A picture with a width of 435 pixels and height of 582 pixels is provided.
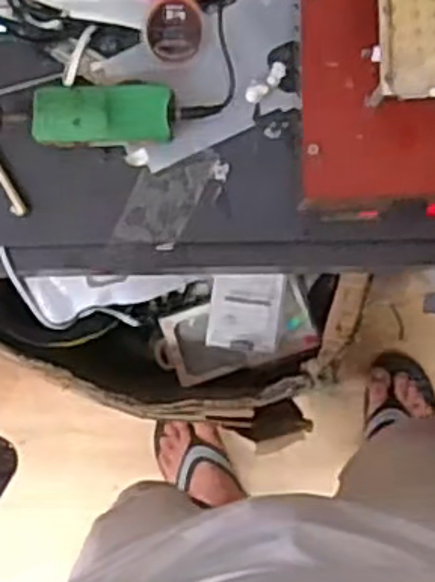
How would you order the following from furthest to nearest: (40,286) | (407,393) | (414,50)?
(407,393), (40,286), (414,50)

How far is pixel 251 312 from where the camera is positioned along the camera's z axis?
1.22 metres

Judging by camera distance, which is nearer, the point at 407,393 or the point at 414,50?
the point at 414,50

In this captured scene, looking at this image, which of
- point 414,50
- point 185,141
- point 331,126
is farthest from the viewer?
point 185,141

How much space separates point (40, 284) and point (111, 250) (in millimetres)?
521

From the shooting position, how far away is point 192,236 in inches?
25.11

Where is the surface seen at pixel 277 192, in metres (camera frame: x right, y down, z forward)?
(0.043, -0.072, 0.640)

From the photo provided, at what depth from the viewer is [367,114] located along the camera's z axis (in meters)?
0.56

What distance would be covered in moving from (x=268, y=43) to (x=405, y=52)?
0.15m

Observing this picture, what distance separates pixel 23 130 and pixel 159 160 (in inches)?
4.07

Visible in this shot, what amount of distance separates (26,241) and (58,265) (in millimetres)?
31

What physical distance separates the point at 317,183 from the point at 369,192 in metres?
0.03

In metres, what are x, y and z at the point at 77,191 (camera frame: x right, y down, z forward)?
(-0.105, -0.075, 0.644)

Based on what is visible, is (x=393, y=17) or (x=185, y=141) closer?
(x=393, y=17)

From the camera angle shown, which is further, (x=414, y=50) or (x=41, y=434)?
(x=41, y=434)

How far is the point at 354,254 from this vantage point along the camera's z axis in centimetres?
64.2

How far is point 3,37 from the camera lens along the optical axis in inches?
24.60

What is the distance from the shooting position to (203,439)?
1380 millimetres

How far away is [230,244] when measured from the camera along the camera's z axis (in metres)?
0.64

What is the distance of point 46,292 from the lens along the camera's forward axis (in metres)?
1.15

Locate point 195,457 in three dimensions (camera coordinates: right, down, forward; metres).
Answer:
(-0.035, 0.257, 1.363)

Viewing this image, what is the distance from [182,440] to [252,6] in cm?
87.5

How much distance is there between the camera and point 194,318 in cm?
127.2
